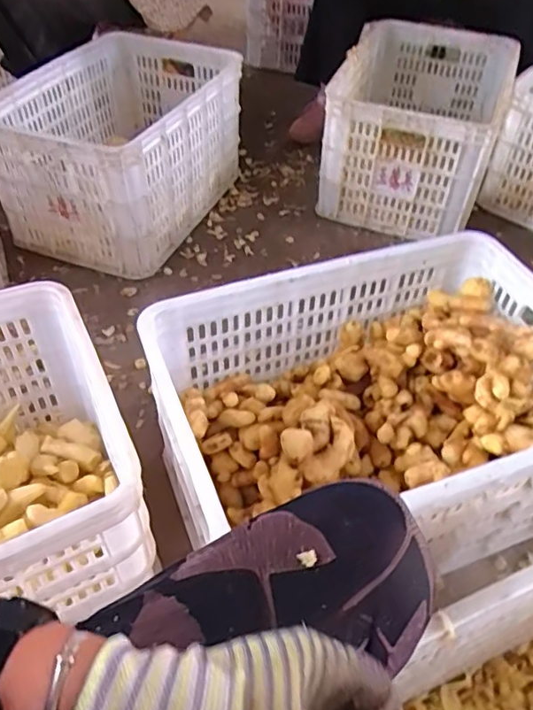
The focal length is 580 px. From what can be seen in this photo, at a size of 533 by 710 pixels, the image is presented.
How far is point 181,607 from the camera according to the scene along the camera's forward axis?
345 millimetres

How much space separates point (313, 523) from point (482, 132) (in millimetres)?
985

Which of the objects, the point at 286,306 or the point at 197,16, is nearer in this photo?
the point at 286,306

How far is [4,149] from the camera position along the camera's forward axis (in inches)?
42.44

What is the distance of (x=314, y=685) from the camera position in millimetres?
250

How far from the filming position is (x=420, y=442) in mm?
789

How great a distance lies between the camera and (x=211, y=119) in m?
1.232

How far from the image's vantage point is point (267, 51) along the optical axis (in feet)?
6.494

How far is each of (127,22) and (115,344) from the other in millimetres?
833

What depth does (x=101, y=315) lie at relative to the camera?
1.131 m

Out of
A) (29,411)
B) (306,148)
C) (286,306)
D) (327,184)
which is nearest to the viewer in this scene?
(286,306)

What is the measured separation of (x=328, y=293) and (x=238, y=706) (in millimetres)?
635

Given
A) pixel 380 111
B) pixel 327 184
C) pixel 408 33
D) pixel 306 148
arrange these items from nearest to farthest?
pixel 380 111, pixel 327 184, pixel 408 33, pixel 306 148

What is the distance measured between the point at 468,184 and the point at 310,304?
0.571 metres

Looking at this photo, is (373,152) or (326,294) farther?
(373,152)

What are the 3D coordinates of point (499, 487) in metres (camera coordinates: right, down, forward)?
(0.256, 0.145, 0.634)

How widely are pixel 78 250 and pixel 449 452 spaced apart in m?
0.825

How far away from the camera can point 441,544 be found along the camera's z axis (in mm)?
706

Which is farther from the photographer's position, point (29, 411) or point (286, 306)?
point (29, 411)

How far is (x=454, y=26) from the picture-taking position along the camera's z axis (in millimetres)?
1487

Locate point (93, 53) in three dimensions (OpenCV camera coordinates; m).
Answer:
(-0.390, -0.679, 1.302)

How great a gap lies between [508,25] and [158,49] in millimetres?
898

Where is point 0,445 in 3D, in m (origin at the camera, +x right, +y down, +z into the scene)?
(-0.381, 0.130, 0.829)
